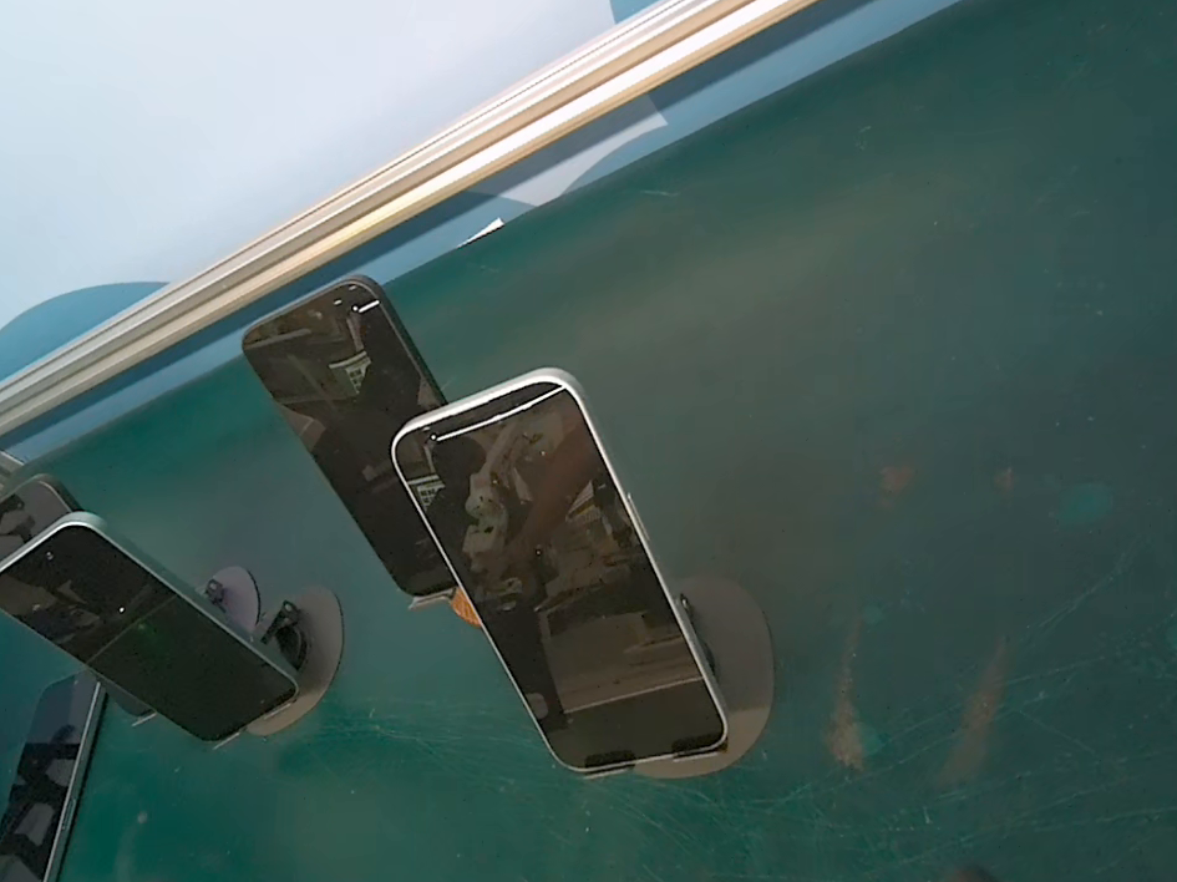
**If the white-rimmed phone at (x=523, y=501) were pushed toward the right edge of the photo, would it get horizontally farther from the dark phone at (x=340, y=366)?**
Yes.

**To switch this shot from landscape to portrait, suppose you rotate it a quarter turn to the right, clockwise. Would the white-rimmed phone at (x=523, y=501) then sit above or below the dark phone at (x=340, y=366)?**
Below.

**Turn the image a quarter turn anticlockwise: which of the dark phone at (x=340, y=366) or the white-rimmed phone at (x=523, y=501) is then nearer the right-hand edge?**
The white-rimmed phone.

